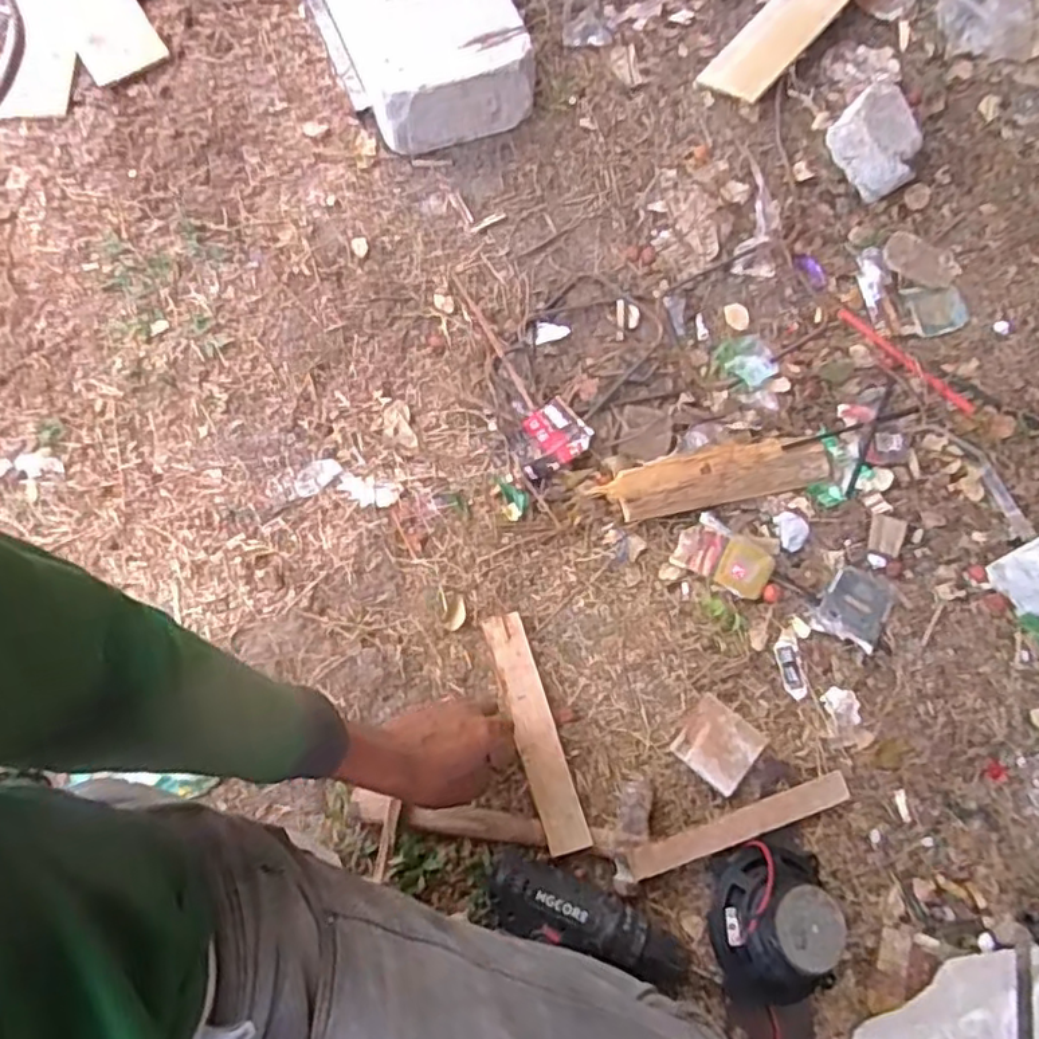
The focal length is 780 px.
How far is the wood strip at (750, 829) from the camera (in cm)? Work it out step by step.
Opposite edges: (629, 868), (846, 785)
True size ≈ 21.6 cm
Size in pixels = √((846 - 629)² + (868 - 785)²) = 232 px
Distance = focal length × true size / size in pixels = 780 × 21.6 / 232 = 72.6 cm
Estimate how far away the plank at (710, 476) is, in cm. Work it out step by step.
Opposite edges: (588, 495), (825, 447)
True size ≈ 27.1 cm
Size in pixels = √((825 - 588)² + (495 - 447)²) = 242 px
Distance = focal length × true size / size in pixels = 780 × 27.1 / 242 = 87.3 cm
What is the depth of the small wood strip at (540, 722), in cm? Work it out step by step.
Opposite edges: (496, 616), (574, 854)
True size ≈ 23.8 cm
Size in pixels = √((574 - 496)² + (854 - 616)²) = 250 px
Distance = focal length × true size / size in pixels = 780 × 23.8 / 250 = 74.3 cm
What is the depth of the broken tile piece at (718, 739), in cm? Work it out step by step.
Opposite edges: (683, 721), (750, 769)
True size ≈ 8.1 cm
Size in pixels = √((750 - 683)² + (769 - 721)²) = 82 px
Distance = focal length × true size / size in pixels = 780 × 8.1 / 82 = 77.0 cm
